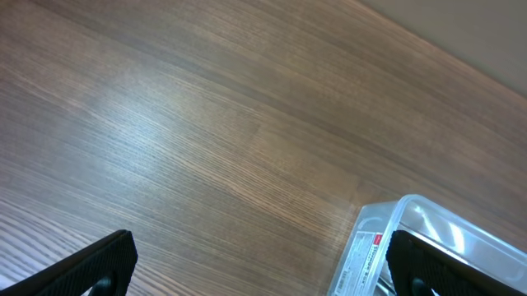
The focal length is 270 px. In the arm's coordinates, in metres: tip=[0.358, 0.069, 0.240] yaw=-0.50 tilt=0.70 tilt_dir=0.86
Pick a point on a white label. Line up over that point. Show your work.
White label: at (362, 255)
Spot straight below the gripper: (228, 220)
Error right in the image ≈ 0.150 m
Error up in the image ≈ -0.037 m
Image right, in the arm's axes = (cos(yaw), sin(yaw)) = (cos(-0.50), sin(-0.50)) = (0.878, -0.479)
Image up, in the arm's axes = (-sin(yaw), cos(yaw)) = (0.479, 0.878)
Move = error right × image right + error up × image up = 0.150 × (0.878, -0.479) + (-0.037) × (0.479, 0.878) = (0.114, -0.104) m
New position = tip + move = (0.358, 0.069) + (0.114, -0.104) = (0.472, -0.035) m
Distance to move = √(0.114² + (-0.104)²) = 0.154 m
Lined up before moving (within 0.02 m)? 0.154 ≥ 0.02, so no
